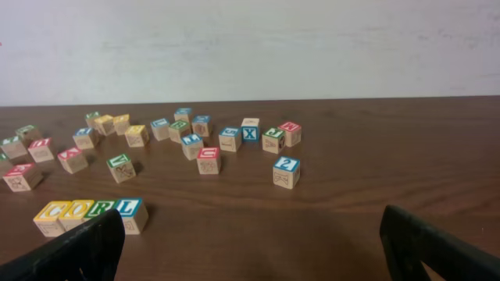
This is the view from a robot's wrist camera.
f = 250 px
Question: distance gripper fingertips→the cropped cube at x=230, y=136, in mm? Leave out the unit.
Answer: 333

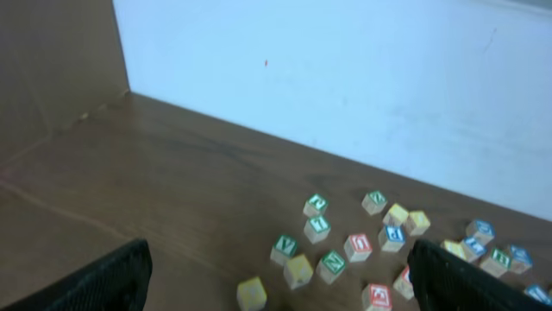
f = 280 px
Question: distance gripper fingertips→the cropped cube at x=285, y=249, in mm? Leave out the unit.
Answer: 334

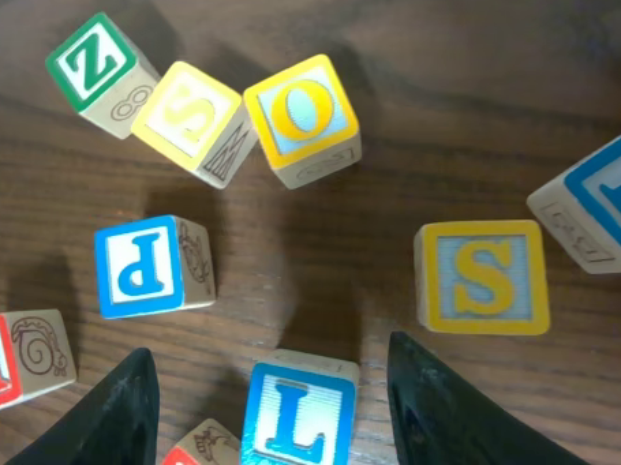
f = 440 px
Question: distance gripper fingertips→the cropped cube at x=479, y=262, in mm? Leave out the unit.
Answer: 68

